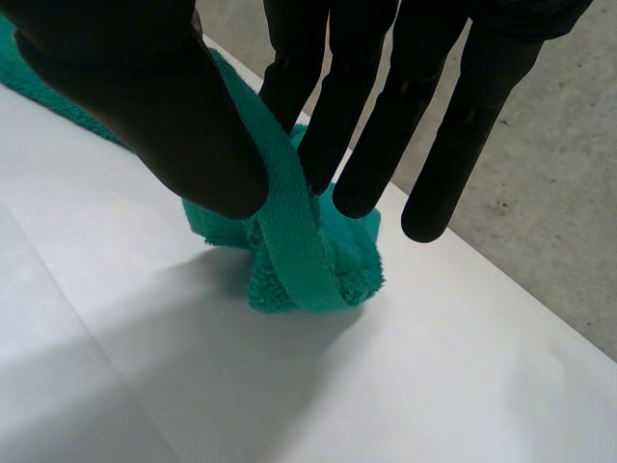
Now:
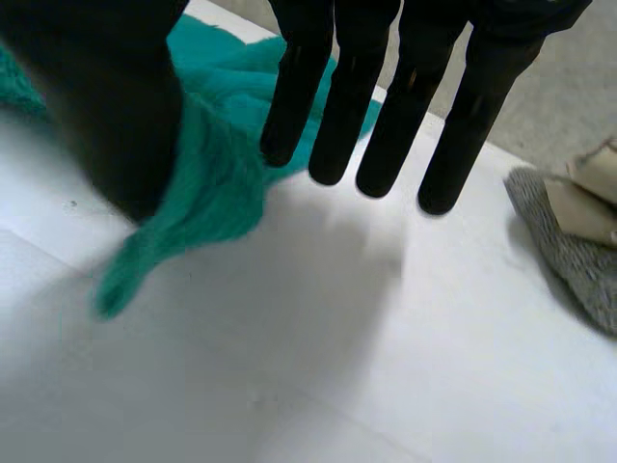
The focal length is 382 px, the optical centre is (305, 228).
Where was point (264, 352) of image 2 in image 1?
out of view
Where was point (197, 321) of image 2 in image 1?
out of view
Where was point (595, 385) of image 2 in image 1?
out of view
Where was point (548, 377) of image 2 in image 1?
out of view
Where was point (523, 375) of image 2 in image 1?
out of view
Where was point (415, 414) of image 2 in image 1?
out of view
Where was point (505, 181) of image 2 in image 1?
out of view
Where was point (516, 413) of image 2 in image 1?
out of view
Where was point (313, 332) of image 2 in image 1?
out of view
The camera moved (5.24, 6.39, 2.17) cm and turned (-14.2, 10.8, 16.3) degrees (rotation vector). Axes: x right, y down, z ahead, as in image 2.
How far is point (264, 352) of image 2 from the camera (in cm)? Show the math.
Same point in image 1: out of view, so can't triangulate
Depth ≈ 11.8 cm
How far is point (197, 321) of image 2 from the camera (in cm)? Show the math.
Same point in image 1: out of view, so can't triangulate
Depth ≈ 11.7 cm
